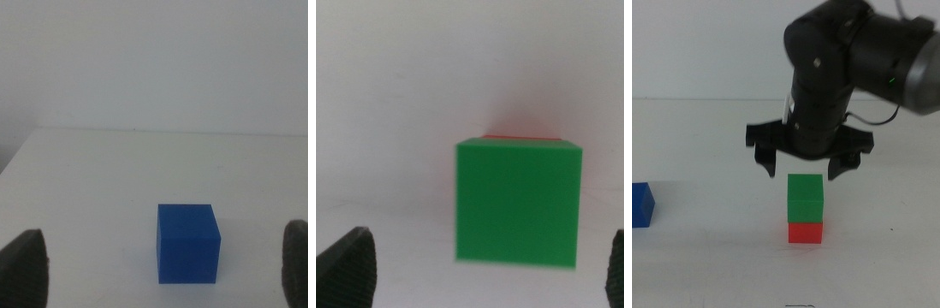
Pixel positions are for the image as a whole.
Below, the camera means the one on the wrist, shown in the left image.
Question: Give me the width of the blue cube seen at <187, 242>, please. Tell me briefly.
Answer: 5.2 cm

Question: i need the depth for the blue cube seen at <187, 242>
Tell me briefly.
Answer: That's 32.0 cm.

